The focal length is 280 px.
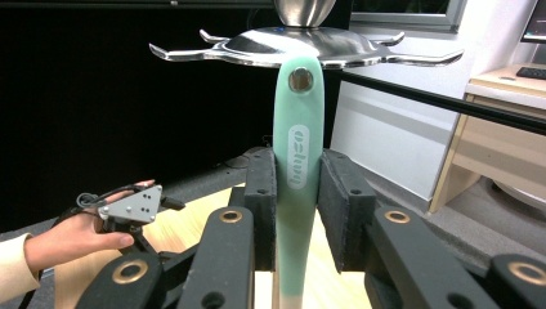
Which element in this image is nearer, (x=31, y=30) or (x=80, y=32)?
(x=31, y=30)

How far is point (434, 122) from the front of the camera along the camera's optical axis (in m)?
1.363

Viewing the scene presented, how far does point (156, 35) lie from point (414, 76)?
4.038 feet

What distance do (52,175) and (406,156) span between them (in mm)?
1741

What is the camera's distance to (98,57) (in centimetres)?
114.9

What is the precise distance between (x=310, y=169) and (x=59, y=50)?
133.7cm

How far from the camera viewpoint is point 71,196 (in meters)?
1.316

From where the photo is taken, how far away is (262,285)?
1.514 feet

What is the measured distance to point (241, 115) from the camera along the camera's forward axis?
168.7cm

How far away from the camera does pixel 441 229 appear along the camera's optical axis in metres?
1.405

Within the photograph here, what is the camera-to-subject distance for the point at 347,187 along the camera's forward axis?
0.078 meters

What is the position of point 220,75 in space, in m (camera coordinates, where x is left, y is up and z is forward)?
(0.277, 0.424, 1.504)

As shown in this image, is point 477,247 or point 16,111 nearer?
point 16,111

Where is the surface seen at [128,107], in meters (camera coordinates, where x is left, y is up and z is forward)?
(0.675, 0.218, 1.303)

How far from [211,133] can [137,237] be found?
1236 millimetres

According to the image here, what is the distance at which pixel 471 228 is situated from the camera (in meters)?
1.412

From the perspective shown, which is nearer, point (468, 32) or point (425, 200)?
point (468, 32)
